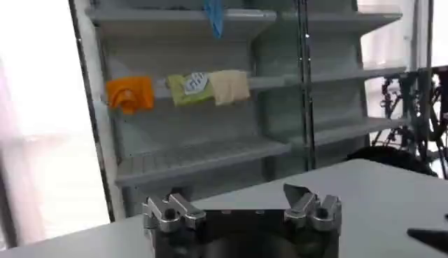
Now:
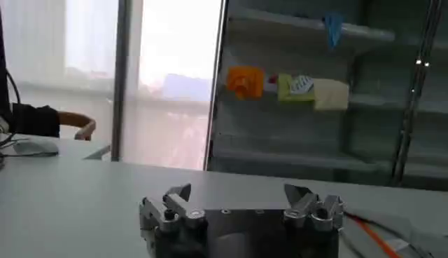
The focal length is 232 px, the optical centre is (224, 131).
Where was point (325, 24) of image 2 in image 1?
[205, 14]
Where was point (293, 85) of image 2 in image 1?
[187, 86]
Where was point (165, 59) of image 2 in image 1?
[41, 85]
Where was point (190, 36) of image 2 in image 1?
[65, 51]
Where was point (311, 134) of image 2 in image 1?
[230, 128]
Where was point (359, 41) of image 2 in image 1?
[245, 24]
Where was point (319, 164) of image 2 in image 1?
[238, 159]
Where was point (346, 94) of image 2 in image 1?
[245, 83]
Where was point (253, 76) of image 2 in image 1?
[138, 86]
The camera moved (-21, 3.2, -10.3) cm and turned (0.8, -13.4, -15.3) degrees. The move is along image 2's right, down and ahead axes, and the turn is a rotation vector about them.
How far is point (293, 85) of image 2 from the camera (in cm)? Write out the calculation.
Match in image 1: (187, 86)
Lens distortion: small
Corrected for the turn = (187, 86) rotated by (-0.8, 13.4, 15.3) degrees = (254, 89)
Shift in x = 254 − 293 = -39 px
Pixels from centre = 254 − 224 = 30 px
Depth = (focal length × move right − pixels from centre × move ahead) ÷ shift = (232 × (-21) − 30 × (-10.3)) ÷ (-39) = (-4872 − (-309)) ÷ (-39) = -4563 ÷ (-39) = 117.0 cm
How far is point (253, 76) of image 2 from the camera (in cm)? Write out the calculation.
Match in image 1: (138, 86)
Lens distortion: small
Corrected for the turn = (138, 86) rotated by (-0.8, 13.4, 15.3) degrees = (209, 78)
Shift in x = 209 − 253 = -44 px
Pixels from centre = 209 − 224 = -15 px
Depth = (focal length × move right − pixels from centre × move ahead) ÷ shift = (232 × (-21) − (-15) × (-10.3)) ÷ (-44) = (-4872 − 154.5) ÷ (-44) = -5026.5 ÷ (-44) = 114.2 cm
